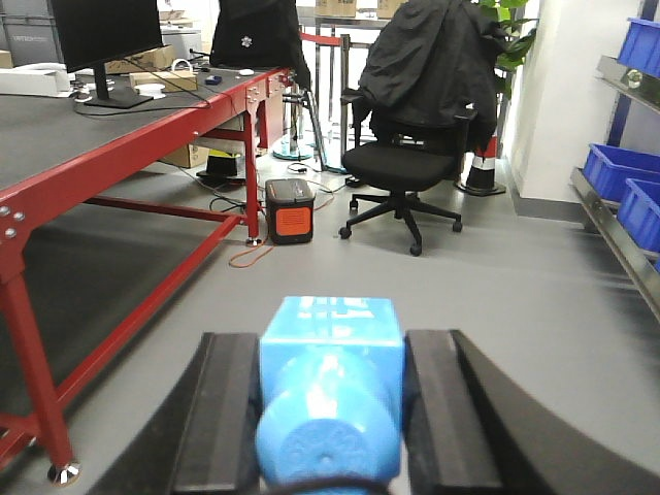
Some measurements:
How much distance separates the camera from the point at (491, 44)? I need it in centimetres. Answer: approx. 233.5 centimetres
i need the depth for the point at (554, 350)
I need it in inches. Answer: approx. 70.9 inches
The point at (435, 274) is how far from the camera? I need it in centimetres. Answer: approx. 221.3 centimetres
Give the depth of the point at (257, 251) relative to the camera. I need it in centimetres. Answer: approx. 236.8 centimetres
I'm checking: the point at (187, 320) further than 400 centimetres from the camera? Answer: no
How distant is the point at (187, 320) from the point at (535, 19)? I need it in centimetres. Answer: approx. 240.1 centimetres
